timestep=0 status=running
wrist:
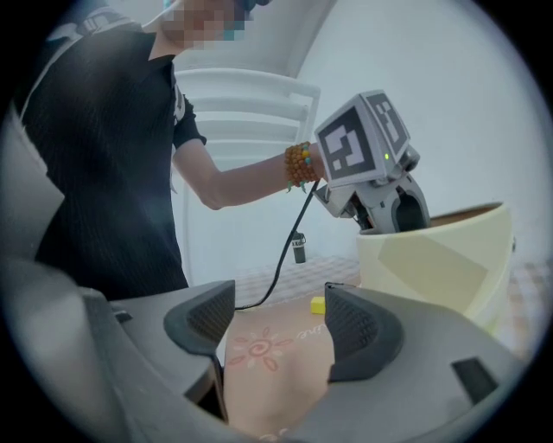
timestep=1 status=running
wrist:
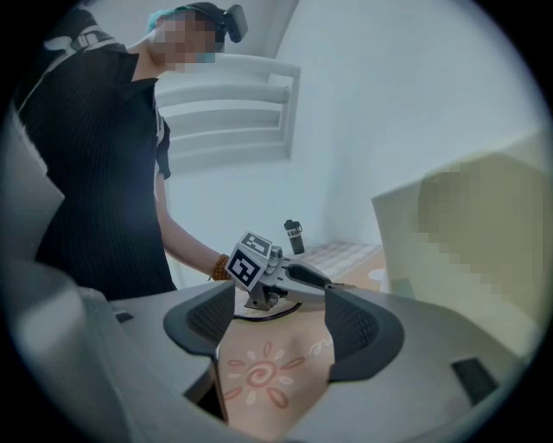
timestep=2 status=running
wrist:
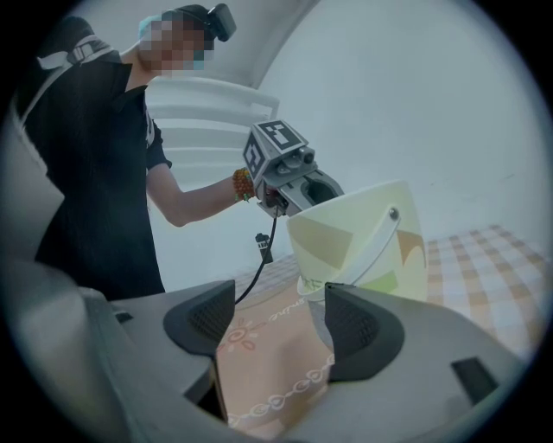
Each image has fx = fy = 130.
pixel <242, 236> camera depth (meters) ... 1.021
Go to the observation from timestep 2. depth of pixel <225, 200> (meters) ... 0.282
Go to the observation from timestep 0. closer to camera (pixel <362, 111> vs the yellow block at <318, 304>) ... pixel <362, 111>
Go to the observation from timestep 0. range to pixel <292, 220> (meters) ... 1.066
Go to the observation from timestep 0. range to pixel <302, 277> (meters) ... 0.545
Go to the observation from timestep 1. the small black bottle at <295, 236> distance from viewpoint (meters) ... 0.771
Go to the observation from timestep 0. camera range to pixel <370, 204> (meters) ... 0.120
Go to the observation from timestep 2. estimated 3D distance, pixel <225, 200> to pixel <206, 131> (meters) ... 1.080
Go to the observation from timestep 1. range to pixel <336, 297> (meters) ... 0.072
